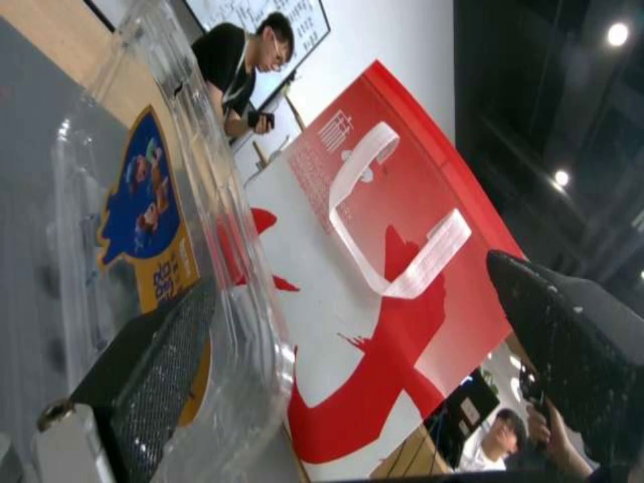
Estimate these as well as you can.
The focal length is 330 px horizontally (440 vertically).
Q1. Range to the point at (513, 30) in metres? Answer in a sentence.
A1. The depth is 3.76 m.

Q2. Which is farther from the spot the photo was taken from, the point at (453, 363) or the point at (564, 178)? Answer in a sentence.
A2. My answer is the point at (564, 178).

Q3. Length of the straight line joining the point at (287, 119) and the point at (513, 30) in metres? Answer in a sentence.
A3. It comes to 2.83 m.

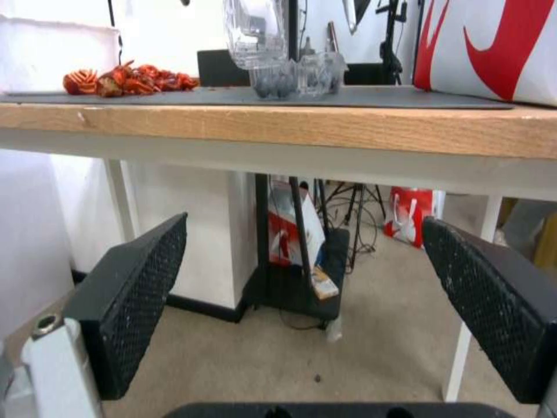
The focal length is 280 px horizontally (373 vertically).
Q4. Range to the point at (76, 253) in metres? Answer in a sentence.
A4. The depth is 1.46 m.

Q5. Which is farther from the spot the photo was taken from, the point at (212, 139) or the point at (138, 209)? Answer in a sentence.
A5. My answer is the point at (138, 209).

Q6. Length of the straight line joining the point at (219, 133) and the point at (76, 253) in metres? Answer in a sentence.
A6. It comes to 1.57 m.

